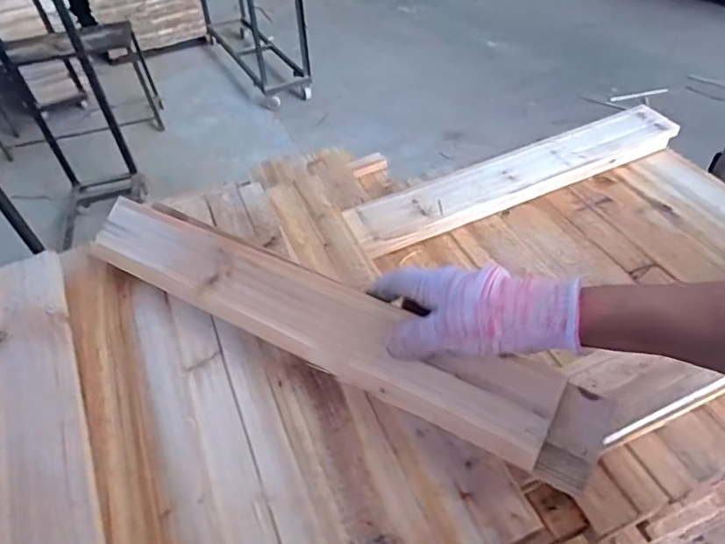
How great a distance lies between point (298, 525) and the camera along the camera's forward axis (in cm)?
38.5

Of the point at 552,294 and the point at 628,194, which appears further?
the point at 628,194

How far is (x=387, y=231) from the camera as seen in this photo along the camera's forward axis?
64.7cm

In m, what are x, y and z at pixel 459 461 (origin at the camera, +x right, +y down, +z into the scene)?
(0.075, 0.147, 0.406)

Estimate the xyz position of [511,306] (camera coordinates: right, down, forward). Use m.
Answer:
(0.105, 0.024, 0.369)

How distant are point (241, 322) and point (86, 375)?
154 mm

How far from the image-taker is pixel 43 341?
0.481 metres

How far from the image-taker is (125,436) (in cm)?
44.5

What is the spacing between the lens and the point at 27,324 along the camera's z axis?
0.492m

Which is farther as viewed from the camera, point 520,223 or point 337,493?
point 520,223

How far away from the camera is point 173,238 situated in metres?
0.548

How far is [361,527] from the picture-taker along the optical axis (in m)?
0.380

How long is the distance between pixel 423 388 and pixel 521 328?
0.303 ft

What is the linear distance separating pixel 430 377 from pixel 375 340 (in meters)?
0.055

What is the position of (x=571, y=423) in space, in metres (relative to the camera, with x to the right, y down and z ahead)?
(0.150, 0.109, 0.377)

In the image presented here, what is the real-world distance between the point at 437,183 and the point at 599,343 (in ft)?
1.187

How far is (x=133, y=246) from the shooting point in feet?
1.850

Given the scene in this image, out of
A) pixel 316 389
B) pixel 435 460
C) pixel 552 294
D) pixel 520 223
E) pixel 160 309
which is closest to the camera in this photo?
pixel 552 294

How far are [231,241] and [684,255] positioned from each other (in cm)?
51.1

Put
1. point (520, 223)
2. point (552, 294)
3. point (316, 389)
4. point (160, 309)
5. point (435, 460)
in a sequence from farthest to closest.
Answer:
point (520, 223) > point (160, 309) > point (316, 389) > point (435, 460) > point (552, 294)

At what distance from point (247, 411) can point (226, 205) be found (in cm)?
29.1

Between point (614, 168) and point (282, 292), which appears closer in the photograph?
point (282, 292)

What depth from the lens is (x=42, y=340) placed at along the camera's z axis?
48.1cm
